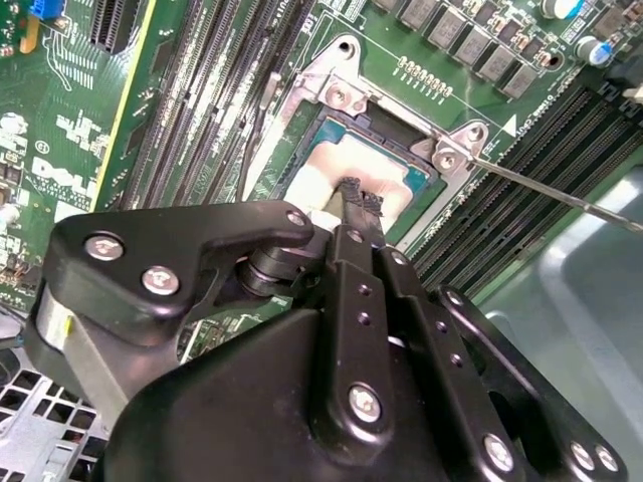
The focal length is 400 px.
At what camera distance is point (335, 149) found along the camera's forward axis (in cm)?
14.2

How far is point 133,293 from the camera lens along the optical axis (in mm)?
65

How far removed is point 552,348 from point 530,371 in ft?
0.220

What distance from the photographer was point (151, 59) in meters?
0.112

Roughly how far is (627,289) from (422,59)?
0.357ft

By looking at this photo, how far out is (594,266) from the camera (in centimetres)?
15.5

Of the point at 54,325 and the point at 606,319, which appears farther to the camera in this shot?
the point at 606,319

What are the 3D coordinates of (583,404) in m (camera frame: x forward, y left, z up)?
(0.135, -0.091, -0.057)

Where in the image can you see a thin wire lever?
(563, 196)

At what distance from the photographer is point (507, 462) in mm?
64

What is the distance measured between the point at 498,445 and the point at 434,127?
0.108 meters

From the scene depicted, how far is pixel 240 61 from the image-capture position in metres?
0.131

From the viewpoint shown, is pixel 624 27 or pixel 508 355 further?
pixel 624 27

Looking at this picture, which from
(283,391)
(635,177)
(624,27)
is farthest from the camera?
(635,177)

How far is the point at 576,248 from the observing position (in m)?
0.166

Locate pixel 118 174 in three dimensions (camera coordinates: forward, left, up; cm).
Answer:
(13.6, 6.9, 2.2)

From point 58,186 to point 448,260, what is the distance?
0.168 m

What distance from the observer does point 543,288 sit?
17.0 cm
